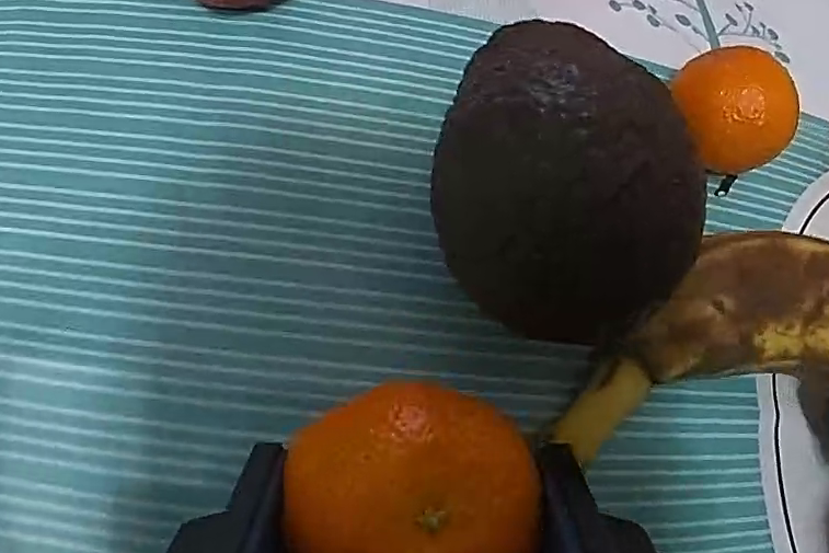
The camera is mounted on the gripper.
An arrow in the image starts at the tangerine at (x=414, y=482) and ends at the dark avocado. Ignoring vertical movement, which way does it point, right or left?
right
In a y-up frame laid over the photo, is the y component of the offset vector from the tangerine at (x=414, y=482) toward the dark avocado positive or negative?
positive
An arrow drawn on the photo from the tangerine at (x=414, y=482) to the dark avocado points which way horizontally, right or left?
right
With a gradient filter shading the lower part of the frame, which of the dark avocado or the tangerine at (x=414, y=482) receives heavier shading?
the tangerine
